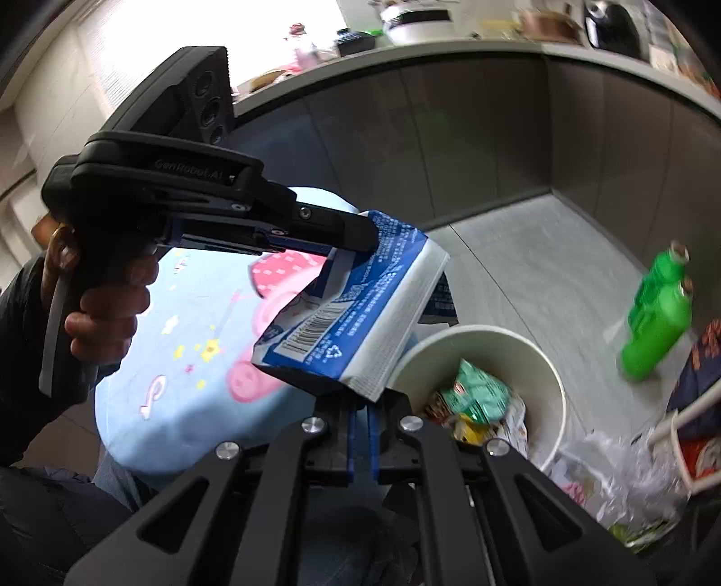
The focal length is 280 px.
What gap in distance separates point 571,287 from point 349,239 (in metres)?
0.994

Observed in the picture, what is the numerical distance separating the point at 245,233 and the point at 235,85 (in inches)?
56.65

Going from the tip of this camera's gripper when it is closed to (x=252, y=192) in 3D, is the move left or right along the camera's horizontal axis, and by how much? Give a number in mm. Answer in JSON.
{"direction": "left", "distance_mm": 33}

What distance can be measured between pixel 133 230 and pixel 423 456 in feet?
0.491

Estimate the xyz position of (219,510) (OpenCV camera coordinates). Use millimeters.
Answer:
(-34, 50, 45)

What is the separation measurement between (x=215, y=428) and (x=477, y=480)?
0.216 m

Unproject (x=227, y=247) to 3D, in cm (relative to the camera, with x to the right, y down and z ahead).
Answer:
(-7.6, -3.0, 14.3)

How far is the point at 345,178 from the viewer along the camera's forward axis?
3.047 ft

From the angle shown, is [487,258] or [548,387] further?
[487,258]

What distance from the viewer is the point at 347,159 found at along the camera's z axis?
2.884 feet

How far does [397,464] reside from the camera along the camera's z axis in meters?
0.070

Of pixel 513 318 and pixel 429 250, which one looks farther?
pixel 513 318

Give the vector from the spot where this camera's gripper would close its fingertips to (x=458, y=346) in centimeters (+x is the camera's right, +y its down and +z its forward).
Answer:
(10.3, 1.4, 15.6)

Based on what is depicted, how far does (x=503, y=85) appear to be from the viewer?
721 millimetres

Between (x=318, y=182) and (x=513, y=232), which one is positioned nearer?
(x=318, y=182)

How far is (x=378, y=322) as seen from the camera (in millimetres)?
99

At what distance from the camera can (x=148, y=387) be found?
25.8cm

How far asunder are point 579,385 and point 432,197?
87.9 centimetres

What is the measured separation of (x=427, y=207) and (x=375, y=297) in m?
1.083

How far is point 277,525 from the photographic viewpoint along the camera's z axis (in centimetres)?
4.2

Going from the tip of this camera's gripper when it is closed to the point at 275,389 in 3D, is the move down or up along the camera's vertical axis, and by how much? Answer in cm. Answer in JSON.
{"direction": "down", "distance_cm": 3.6}

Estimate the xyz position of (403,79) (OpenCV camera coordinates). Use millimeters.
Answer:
(137, -730, 696)

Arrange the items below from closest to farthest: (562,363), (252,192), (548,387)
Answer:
(252,192), (548,387), (562,363)

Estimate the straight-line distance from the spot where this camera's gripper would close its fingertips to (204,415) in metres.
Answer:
0.180

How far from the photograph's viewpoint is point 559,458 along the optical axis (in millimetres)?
470

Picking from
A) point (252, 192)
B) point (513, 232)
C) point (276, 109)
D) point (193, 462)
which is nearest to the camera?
point (252, 192)

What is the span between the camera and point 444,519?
0.044 meters
